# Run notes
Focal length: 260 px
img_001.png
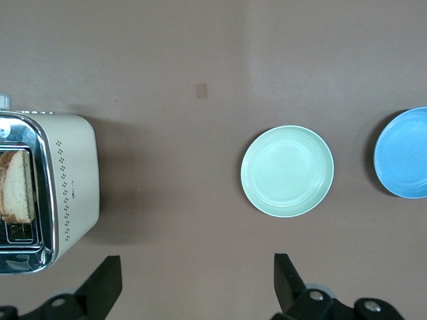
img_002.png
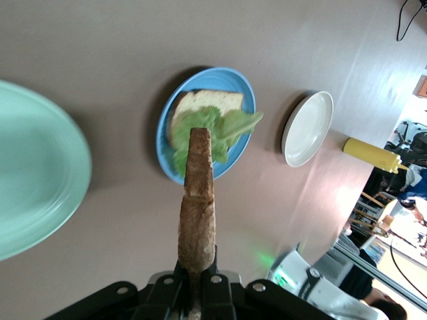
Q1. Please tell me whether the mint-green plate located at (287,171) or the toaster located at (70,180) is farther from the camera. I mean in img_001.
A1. My answer is the mint-green plate.

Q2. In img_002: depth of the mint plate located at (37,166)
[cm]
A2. I'd estimate 28.2 centimetres.

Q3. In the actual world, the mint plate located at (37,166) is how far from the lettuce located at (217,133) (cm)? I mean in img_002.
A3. approx 24.1 centimetres

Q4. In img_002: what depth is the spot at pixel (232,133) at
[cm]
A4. The spot at pixel (232,133) sits about 42.9 centimetres away.

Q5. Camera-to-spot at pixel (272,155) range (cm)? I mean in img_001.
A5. About 55.0 centimetres.

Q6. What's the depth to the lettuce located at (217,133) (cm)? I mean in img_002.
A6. 40.8 centimetres.

